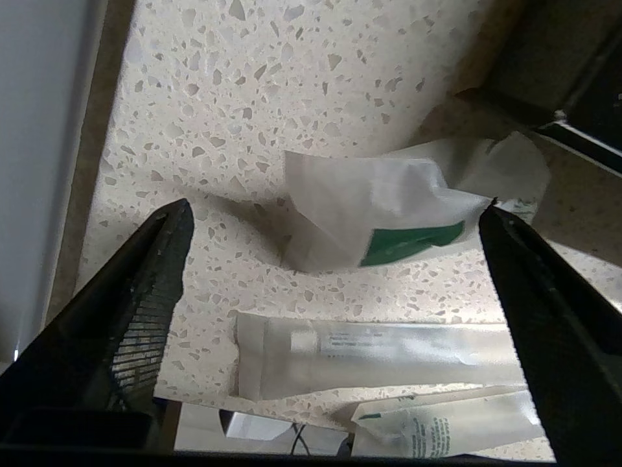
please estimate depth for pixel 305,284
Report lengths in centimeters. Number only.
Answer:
16.3
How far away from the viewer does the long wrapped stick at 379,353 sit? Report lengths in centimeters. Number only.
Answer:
16.6
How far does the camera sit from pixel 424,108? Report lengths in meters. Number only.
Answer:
0.140
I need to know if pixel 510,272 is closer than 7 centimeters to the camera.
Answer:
no
